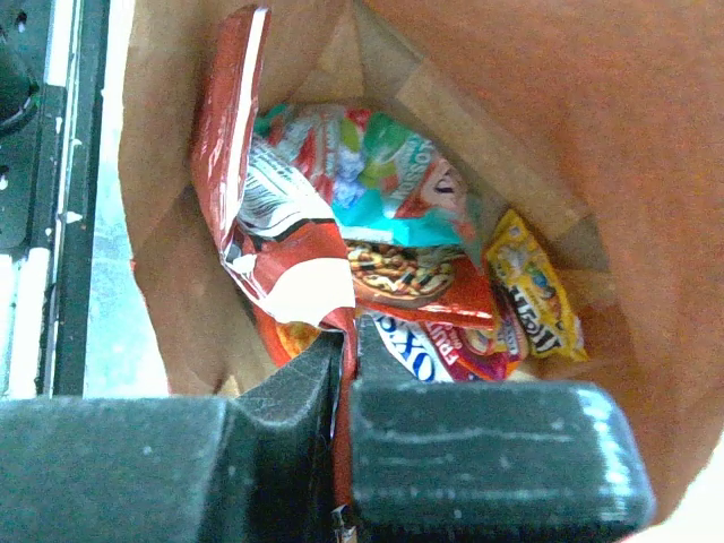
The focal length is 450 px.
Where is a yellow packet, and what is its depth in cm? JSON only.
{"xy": [522, 266], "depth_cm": 33.8}
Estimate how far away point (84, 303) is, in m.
0.28
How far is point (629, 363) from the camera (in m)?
0.30
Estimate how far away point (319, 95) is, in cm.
32.8
